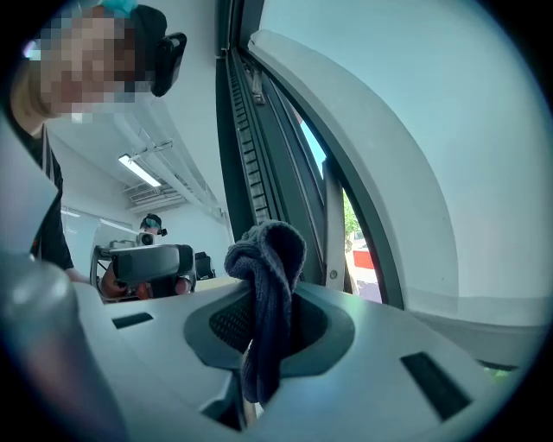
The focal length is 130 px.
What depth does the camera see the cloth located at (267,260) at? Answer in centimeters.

~7.8 cm.

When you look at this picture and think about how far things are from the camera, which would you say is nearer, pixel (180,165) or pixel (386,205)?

Pixel (386,205).

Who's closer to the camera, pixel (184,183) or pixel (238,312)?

Pixel (238,312).

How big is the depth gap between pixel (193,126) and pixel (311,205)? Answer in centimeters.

~34.9 cm.

